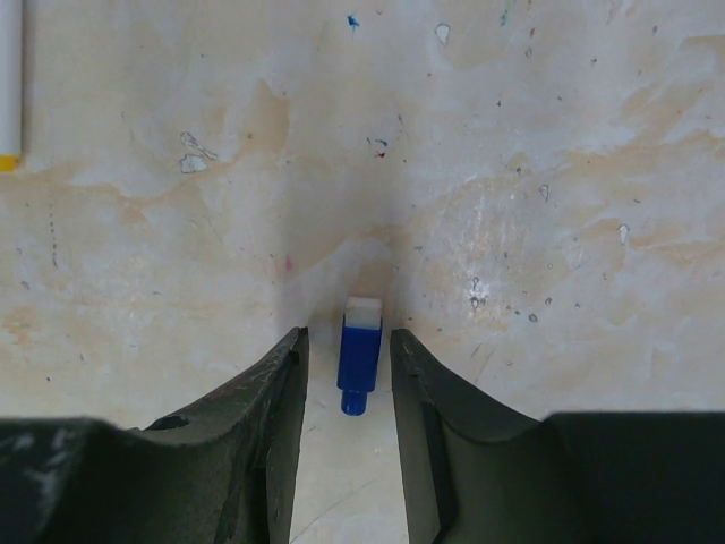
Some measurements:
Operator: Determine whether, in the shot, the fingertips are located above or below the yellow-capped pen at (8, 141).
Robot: below
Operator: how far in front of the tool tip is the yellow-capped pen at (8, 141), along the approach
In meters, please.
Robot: 0.034
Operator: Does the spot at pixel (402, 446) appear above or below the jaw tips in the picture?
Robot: below
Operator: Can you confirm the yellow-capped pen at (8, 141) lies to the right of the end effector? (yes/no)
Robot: no
